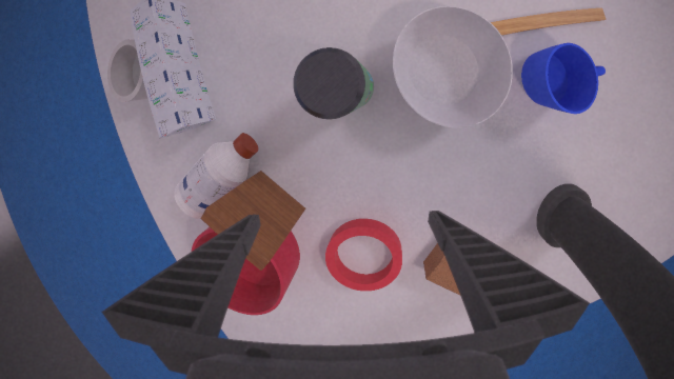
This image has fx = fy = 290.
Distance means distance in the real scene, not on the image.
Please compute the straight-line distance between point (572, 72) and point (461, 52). Approx. 14.4 cm
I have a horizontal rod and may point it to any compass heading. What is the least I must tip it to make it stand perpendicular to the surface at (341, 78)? Approx. 90°
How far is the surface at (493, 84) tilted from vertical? Approx. 21°
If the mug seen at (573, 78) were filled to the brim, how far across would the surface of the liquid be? Approx. 6.9 cm
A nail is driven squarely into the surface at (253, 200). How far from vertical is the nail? Approx. 90°
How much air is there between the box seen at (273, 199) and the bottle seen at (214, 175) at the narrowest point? Approx. 0.5 cm
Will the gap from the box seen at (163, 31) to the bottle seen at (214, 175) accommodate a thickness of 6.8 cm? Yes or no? No
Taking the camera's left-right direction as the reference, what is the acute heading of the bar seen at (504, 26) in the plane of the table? Approx. 20°
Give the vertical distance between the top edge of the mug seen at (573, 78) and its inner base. Approx. 5.8 cm
